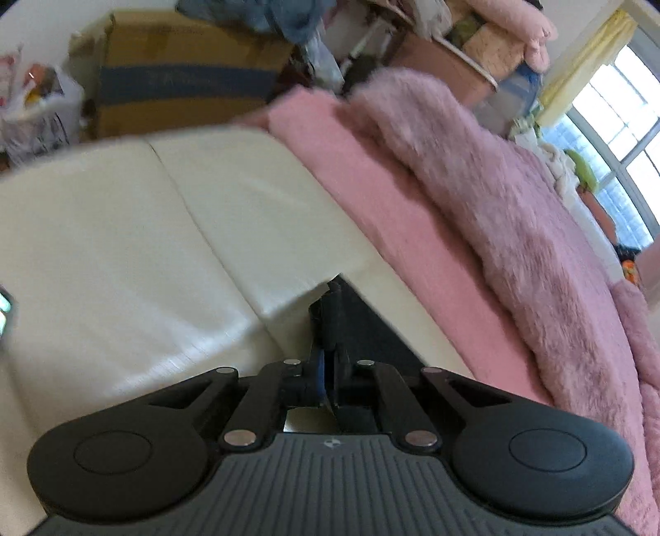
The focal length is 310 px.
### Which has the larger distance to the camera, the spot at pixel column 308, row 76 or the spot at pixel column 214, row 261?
the spot at pixel column 308, row 76

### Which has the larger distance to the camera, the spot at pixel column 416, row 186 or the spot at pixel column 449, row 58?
the spot at pixel column 449, row 58

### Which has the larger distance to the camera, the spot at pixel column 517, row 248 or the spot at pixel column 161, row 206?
the spot at pixel column 517, row 248

